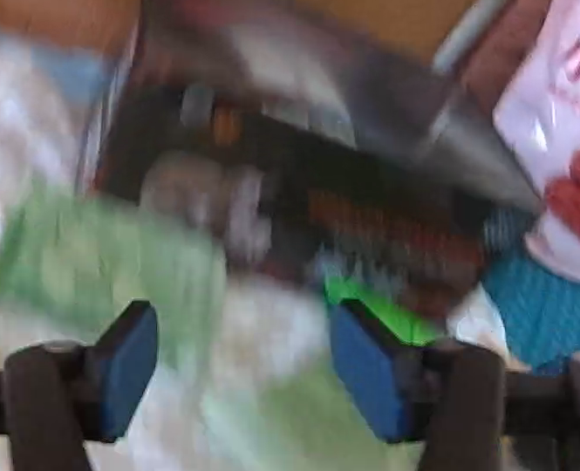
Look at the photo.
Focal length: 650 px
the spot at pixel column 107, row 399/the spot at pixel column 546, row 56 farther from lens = the spot at pixel column 546, row 56
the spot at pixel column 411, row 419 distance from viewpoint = 10.2 cm
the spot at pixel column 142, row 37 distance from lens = 22.0 cm
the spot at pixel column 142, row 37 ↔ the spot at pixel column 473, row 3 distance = 27.9 cm
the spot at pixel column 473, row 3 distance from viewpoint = 41.4 cm
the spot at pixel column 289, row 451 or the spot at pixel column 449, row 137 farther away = the spot at pixel column 449, row 137
